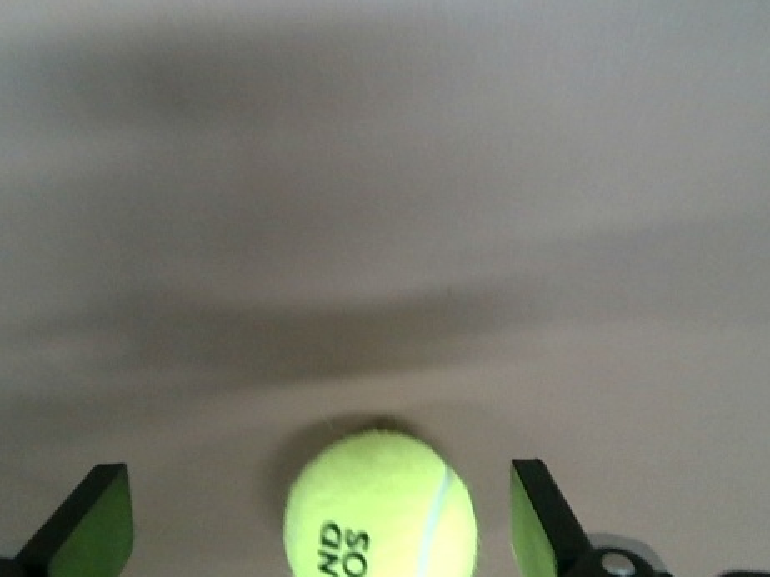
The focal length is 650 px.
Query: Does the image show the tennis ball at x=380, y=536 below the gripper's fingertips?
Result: Yes
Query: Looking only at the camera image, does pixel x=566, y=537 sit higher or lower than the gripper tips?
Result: Lower
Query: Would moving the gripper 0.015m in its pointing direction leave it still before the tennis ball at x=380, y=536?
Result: Yes
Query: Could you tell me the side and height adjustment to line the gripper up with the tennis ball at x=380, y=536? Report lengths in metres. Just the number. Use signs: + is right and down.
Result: (0.017, 0.040)
